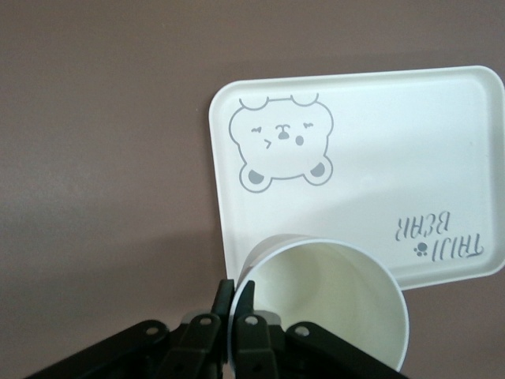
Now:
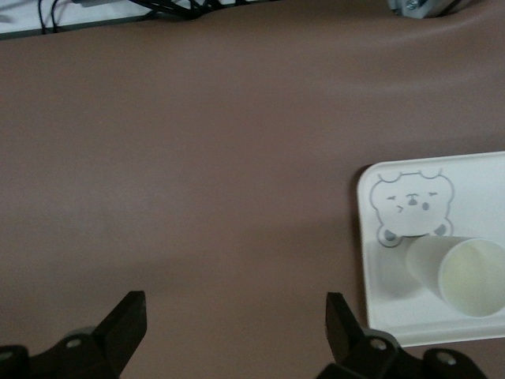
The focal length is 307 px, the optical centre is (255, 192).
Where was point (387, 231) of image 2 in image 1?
[252, 172]
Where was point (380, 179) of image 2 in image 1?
[242, 105]
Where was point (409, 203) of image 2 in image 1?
[279, 136]
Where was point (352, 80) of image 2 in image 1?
out of view
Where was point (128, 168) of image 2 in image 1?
out of view
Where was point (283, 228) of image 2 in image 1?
[115, 169]
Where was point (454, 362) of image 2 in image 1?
on the gripper
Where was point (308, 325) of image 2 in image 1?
[155, 294]
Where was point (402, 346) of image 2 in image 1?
[272, 312]
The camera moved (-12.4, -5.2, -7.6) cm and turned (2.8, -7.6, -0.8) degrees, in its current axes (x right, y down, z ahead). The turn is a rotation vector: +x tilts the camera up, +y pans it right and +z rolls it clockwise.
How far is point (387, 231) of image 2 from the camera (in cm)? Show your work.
Match in image 1: (252, 172)
Lens distortion: small
Corrected for the turn = (252, 172) rotated by (-2.8, 7.6, 0.8) degrees = (293, 187)
Disparity in x = 293 − 387 = -94 px
Pixels from centre = 293 − 255 = 38 px
Depth = (focal length × move right − pixels from centre × move ahead) ÷ disparity = (307 × (-12.4) − 38 × (-7.6)) ÷ (-94) = (-3806.8 − (-288.8)) ÷ (-94) = -3518 ÷ (-94) = 37.4 cm
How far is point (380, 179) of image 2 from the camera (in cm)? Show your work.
Match in image 1: (242, 105)
Lens distortion: small
Corrected for the turn = (242, 105) rotated by (-2.8, 7.6, 0.8) degrees = (284, 121)
Disparity in x = 284 − 380 = -96 px
Pixels from centre = 284 − 255 = 29 px
Depth = (focal length × move right − pixels from centre × move ahead) ÷ disparity = (307 × (-12.4) − 29 × (-7.6)) ÷ (-96) = (-3806.8 − (-220.4)) ÷ (-96) = -3586.4 ÷ (-96) = 37.4 cm
